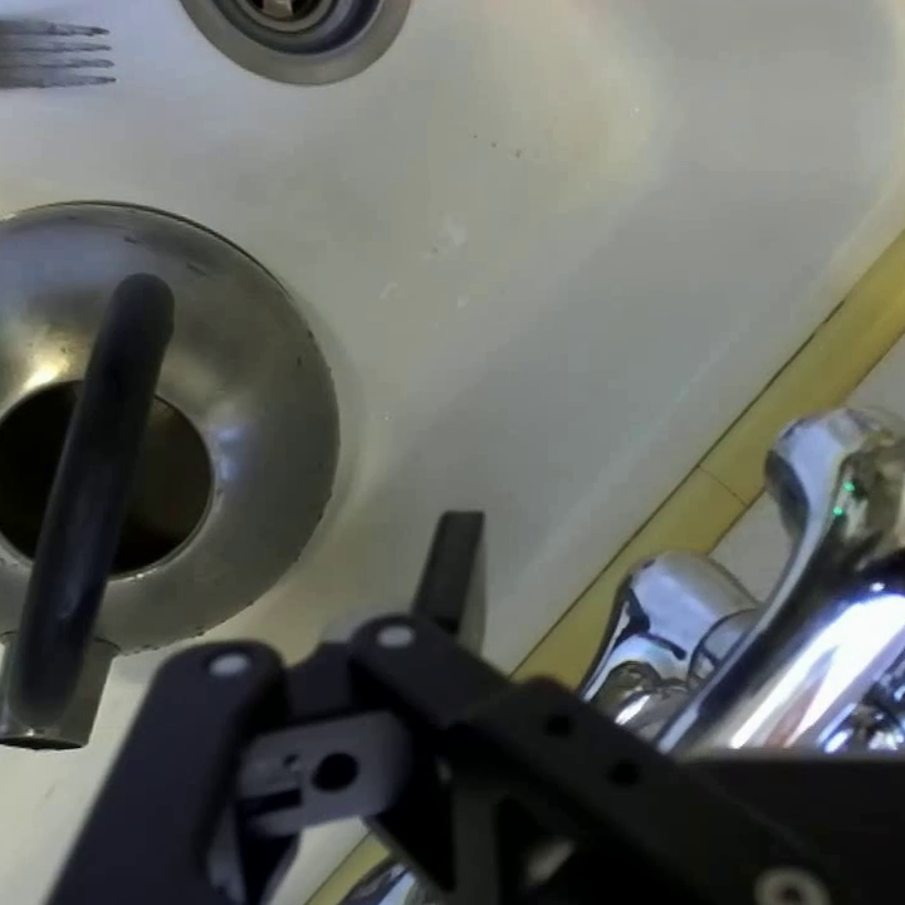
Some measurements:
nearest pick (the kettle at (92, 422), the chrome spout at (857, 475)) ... the chrome spout
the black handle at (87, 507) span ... 13.2 cm
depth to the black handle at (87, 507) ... 23.3 cm
